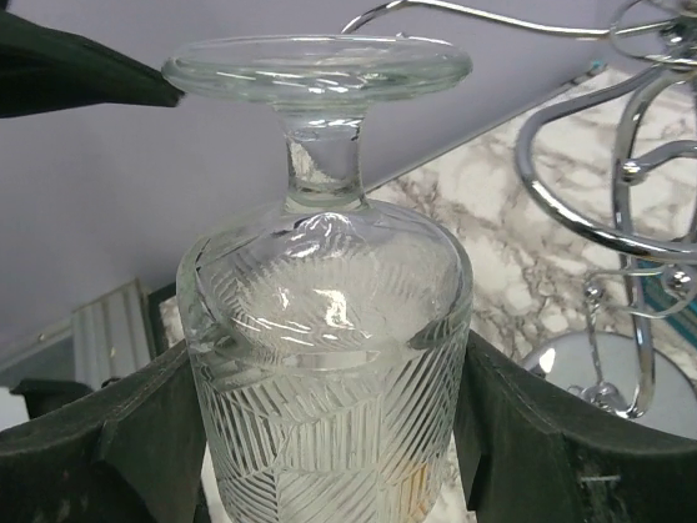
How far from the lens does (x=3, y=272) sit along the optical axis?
1.891 ft

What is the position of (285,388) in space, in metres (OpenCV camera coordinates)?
(-0.012, 0.024, 0.090)

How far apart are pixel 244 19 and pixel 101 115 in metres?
0.18

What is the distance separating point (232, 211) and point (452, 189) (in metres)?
0.29

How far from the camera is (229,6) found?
1.664 feet

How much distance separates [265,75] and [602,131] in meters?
0.64

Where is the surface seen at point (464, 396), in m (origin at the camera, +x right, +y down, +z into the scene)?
(0.032, 0.037, 0.133)

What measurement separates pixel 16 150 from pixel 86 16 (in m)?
0.15

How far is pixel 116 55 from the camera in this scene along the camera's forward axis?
0.16 meters

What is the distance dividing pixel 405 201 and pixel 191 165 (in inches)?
10.39

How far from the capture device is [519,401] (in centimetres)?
9.1

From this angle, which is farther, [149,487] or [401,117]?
[401,117]

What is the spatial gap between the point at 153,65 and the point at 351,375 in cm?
51.5

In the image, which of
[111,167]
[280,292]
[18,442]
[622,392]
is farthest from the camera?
[111,167]

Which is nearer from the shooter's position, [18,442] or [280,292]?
[18,442]

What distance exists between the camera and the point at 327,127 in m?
0.09

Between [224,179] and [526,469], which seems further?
[224,179]

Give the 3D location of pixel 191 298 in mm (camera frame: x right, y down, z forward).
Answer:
(-31, 8, 98)

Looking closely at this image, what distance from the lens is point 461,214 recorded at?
0.58 m

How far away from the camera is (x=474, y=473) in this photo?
0.12 meters

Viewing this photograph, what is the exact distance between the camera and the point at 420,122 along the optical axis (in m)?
0.69

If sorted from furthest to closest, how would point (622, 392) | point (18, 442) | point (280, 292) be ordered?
1. point (622, 392)
2. point (280, 292)
3. point (18, 442)

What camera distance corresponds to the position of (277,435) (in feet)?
0.32
